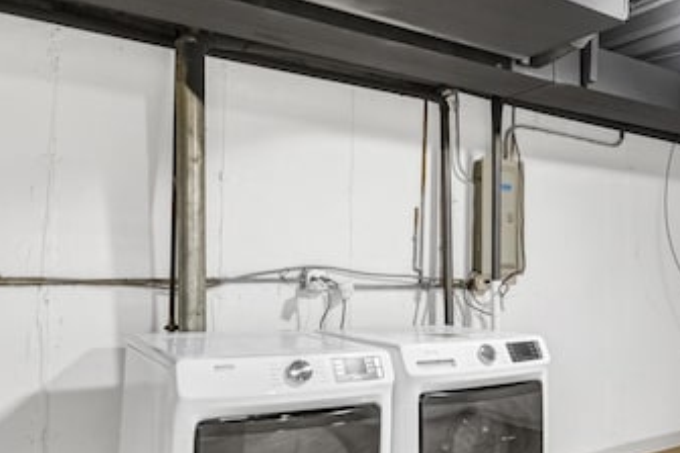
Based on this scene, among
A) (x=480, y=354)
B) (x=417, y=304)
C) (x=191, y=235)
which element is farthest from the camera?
(x=417, y=304)

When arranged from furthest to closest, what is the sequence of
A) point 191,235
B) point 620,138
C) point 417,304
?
point 620,138 > point 417,304 > point 191,235

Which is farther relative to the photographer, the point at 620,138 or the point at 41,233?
the point at 620,138

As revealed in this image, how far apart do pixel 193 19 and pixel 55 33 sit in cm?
50

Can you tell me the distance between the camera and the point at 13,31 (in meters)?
2.35

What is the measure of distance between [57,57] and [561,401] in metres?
2.92

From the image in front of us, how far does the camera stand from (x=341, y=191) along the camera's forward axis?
2844mm

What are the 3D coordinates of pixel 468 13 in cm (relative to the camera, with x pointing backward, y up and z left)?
(-210, 74, -45)

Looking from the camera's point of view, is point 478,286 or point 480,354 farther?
point 478,286

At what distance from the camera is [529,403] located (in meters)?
2.08

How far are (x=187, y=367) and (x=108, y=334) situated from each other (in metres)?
0.93

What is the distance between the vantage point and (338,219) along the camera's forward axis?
2.83 m

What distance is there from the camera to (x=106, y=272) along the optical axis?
241 cm

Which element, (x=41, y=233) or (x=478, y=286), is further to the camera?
(x=478, y=286)

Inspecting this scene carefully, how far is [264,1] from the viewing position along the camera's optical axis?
7.16 ft

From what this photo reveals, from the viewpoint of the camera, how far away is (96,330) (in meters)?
2.38

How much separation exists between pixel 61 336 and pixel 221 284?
22.6 inches

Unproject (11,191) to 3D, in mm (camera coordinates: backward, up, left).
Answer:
(-2315, 117, 1105)

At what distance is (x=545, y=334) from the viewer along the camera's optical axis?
11.0ft

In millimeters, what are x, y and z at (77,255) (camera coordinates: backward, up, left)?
(-2387, -110, 924)

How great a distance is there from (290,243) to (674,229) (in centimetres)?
277

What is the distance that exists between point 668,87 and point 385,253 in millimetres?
1799

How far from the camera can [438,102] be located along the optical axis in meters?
3.10
